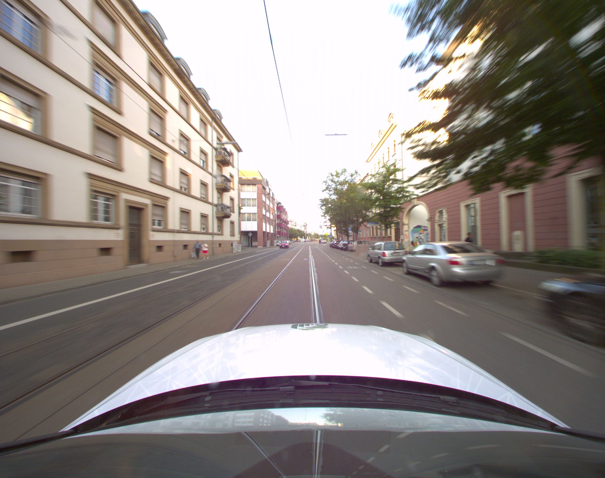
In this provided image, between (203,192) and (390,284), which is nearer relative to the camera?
(390,284)

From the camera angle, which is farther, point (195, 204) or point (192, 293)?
point (195, 204)

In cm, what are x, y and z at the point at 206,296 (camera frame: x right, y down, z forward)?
(-284, 166, 642)

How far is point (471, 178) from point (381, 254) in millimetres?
6180

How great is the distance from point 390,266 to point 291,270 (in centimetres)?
582

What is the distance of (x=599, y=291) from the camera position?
3157 millimetres

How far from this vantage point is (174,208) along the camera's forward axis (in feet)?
57.9

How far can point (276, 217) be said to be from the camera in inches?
3019

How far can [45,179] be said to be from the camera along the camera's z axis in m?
9.04

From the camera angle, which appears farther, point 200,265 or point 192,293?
point 200,265

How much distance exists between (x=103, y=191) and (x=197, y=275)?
6.67 metres

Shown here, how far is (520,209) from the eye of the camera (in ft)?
38.3

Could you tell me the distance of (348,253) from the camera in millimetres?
26650

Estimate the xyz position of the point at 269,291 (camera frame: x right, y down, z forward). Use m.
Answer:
(-1.11, 1.58, 6.73)

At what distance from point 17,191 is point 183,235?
10571 mm

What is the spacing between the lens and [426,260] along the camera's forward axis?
7.91m

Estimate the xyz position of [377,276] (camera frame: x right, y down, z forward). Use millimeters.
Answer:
(3007, 1615, 9610)

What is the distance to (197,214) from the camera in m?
21.3

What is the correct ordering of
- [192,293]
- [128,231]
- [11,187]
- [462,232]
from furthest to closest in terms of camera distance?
[462,232] → [128,231] → [11,187] → [192,293]

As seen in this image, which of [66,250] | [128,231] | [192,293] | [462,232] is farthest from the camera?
[462,232]

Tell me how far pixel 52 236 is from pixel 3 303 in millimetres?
4026

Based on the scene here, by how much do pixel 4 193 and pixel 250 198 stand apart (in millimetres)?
45036

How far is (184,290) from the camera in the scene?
725 centimetres
